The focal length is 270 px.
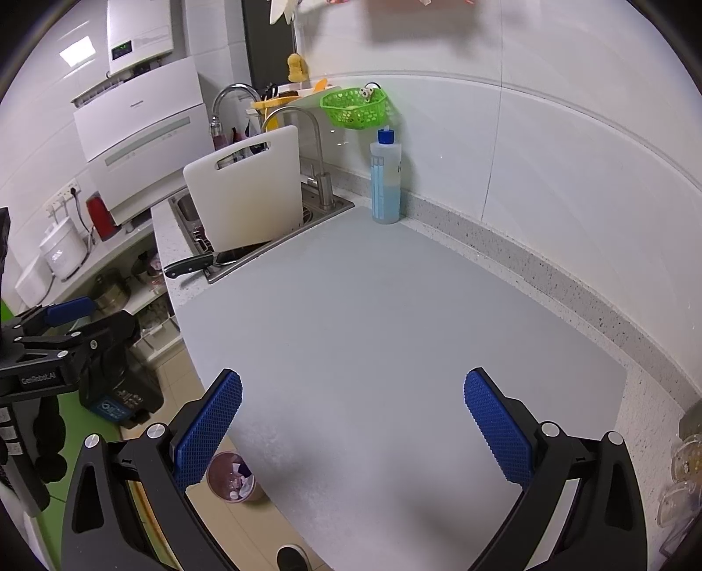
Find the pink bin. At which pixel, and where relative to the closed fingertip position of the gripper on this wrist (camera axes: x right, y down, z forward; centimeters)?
[233,479], offset (-49.9, 70.9, 71.5)

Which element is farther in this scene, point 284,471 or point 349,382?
point 349,382

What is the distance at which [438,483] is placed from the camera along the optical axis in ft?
0.788

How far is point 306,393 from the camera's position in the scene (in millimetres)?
333

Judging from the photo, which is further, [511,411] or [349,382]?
[349,382]

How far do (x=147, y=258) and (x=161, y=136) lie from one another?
0.693 m

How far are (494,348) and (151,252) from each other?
5.197 feet

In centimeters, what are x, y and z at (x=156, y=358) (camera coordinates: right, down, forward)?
(-118.5, 36.1, 127.2)

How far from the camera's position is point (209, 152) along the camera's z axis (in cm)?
92.7

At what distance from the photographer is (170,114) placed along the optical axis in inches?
27.53

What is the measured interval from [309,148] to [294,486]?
2.838 feet

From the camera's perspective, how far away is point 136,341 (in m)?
1.148

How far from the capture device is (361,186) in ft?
2.212

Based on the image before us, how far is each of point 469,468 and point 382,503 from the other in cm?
10.7

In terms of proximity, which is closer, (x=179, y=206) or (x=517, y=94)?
(x=517, y=94)

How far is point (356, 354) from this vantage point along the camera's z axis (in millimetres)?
370

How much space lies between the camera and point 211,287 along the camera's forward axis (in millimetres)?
487

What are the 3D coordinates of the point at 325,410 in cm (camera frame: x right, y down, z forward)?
(-3.5, 14.0, 31.5)
